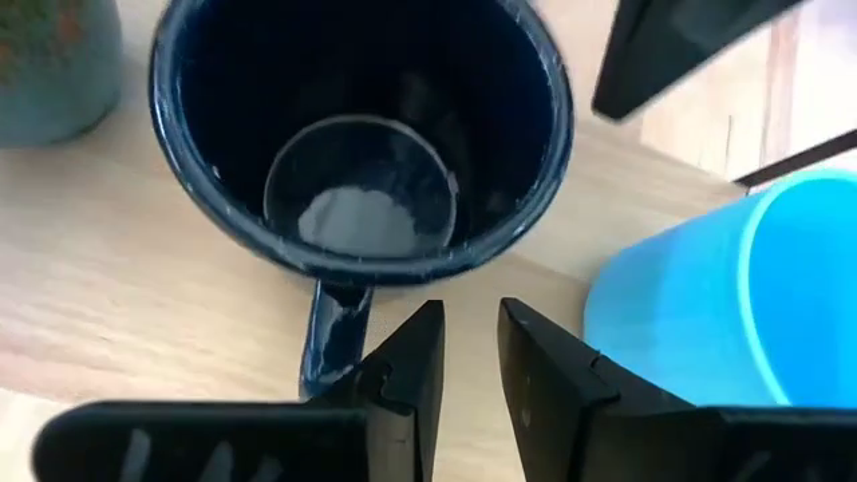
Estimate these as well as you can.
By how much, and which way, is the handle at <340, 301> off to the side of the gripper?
3.9 centimeters to the left.

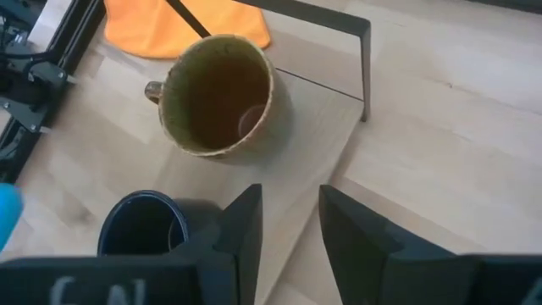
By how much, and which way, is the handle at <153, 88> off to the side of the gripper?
11.8 centimeters to the left.

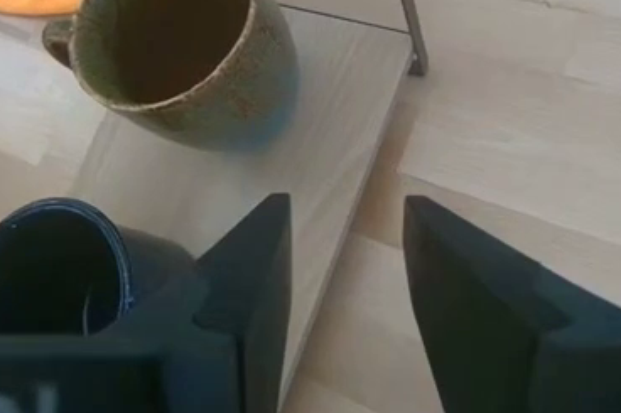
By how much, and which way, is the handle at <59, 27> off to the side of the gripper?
14.7 centimeters to the left.

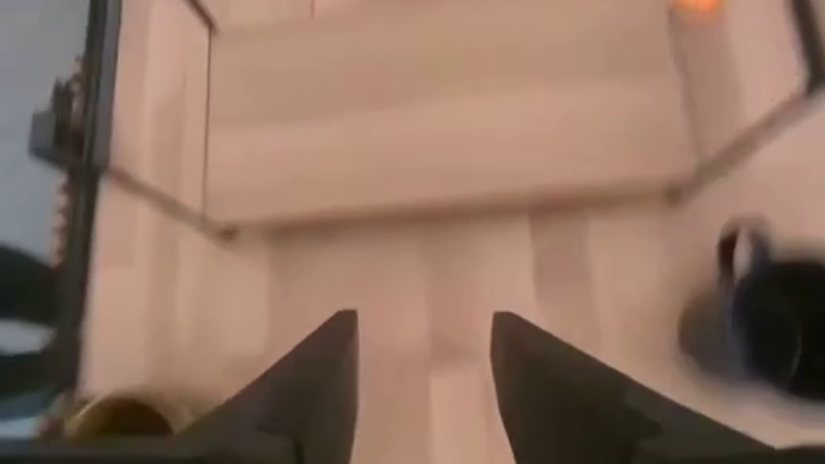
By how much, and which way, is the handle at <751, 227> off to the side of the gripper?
29.8 centimeters to the right.

